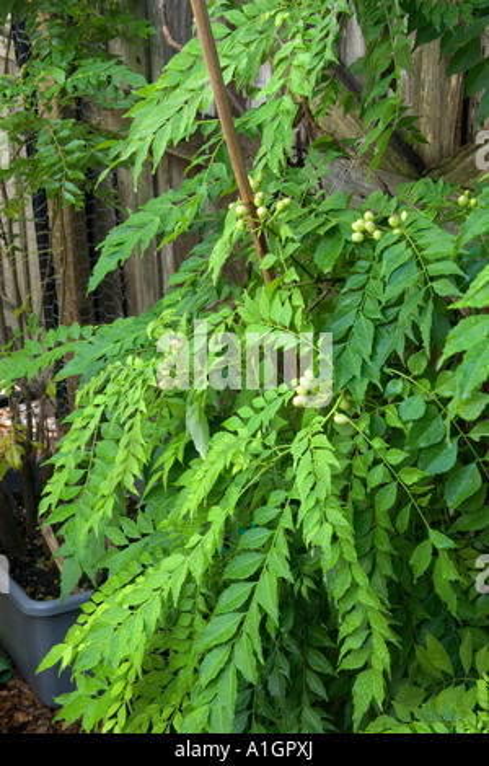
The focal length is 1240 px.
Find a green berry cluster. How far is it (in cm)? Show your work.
Position in the image: (374, 228)
Endpoints: (352, 233), (408, 215)
Size in pixels = √((408 − 352)² + (233 − 215)²) = 59 px
Physical size ≈ 6.0 cm
Depth = focal length × physical size / size in pixels = 1240 × 6.0 / 59 = 126.1 cm
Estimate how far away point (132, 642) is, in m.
1.267
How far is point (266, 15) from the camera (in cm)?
127.8
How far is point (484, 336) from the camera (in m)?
0.998
